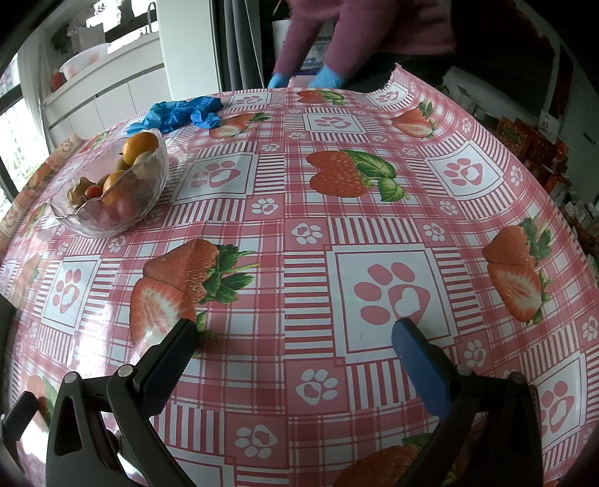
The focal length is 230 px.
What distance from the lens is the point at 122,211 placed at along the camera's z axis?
0.142 m

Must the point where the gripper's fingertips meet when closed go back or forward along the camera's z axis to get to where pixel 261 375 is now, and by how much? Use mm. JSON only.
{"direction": "back", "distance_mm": 28}

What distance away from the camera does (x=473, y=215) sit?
0.161 meters

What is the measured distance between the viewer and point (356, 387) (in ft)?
0.316

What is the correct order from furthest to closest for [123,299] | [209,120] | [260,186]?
1. [209,120]
2. [260,186]
3. [123,299]

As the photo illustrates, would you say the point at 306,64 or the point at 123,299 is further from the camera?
the point at 306,64

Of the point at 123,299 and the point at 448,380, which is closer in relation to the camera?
the point at 448,380

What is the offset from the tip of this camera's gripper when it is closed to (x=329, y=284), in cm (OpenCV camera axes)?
(1.9, -2.0, 0.1)

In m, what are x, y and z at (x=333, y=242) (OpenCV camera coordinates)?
(0.026, -0.009, 0.148)

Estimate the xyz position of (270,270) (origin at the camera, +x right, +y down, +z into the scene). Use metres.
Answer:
(-0.014, 0.009, 0.136)

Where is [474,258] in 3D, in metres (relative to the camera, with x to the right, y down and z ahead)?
(0.139, 0.002, 0.137)

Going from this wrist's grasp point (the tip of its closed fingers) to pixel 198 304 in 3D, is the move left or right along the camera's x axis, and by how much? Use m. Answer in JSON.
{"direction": "left", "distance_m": 0.056}

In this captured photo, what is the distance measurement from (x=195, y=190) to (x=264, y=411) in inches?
6.96

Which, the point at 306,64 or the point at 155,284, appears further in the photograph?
the point at 306,64

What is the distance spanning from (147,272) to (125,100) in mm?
1461

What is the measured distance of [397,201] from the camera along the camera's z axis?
6.78 inches

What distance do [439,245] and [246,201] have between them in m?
0.151

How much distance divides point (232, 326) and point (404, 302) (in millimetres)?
98

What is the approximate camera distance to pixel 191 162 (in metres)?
0.215

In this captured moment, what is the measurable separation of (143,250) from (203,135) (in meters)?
0.190

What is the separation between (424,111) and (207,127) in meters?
0.316

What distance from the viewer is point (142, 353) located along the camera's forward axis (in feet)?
0.338

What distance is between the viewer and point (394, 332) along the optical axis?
4.17 inches

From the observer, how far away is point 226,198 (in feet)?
0.571

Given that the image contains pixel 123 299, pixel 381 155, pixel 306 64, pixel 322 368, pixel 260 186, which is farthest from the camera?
pixel 306 64

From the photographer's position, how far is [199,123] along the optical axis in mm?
274

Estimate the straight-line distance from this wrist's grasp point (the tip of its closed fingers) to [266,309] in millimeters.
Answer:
19
